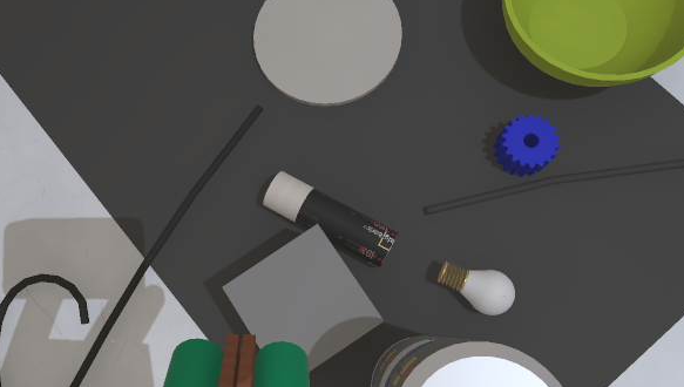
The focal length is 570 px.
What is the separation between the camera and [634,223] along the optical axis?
0.312 m

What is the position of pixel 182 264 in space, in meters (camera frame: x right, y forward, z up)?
(-0.088, 0.307, -0.039)

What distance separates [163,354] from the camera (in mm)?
296

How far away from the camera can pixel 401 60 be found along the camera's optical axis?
33.4 cm

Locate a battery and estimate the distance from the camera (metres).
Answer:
(330, 218), 0.292 metres

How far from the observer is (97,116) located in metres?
0.327

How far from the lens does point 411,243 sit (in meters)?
0.310

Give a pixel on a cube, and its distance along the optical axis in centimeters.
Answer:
[304,299], 25.2 centimeters

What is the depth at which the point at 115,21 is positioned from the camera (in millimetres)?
342

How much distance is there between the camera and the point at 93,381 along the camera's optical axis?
293mm

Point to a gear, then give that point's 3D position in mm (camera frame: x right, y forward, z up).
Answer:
(533, 137), at (98, 308, 29)

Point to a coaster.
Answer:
(327,36)

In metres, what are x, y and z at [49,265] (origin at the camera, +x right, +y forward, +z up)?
(-0.165, 0.307, -0.041)

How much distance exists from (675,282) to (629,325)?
0.107 feet

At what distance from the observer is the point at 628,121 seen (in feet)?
1.066

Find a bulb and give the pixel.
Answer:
(480, 287)
